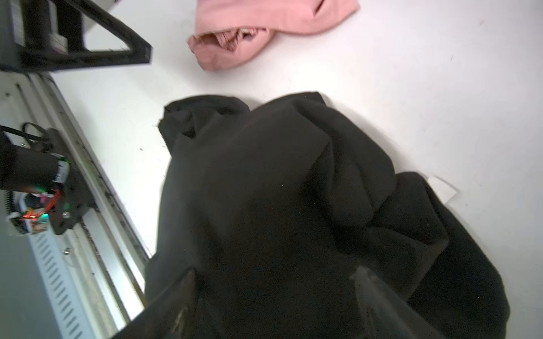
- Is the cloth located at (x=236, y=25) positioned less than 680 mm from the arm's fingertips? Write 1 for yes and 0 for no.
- 1
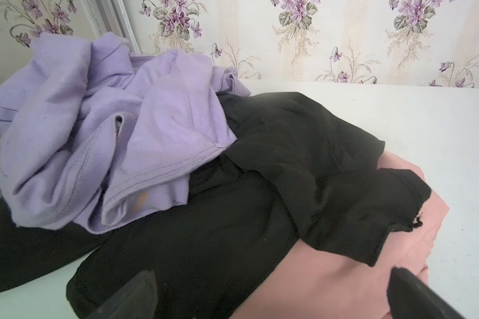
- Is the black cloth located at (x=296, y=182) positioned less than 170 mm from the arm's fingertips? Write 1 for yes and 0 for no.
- 1
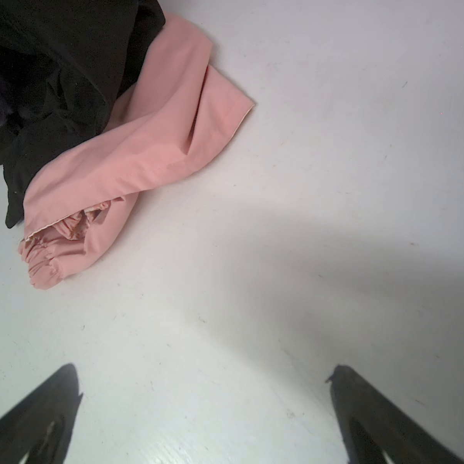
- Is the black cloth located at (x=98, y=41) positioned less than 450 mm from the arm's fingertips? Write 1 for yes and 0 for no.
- 1
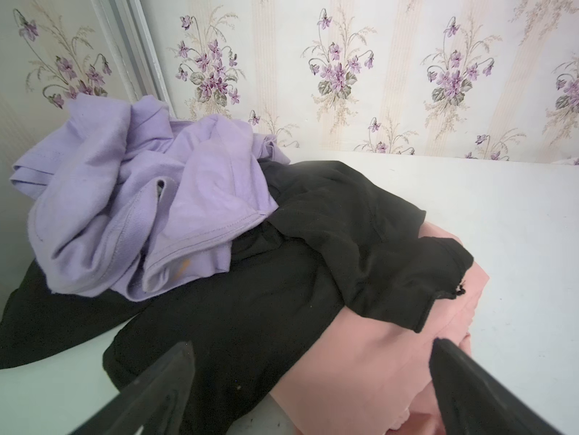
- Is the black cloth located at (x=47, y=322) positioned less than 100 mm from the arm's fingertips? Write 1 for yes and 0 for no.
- 0
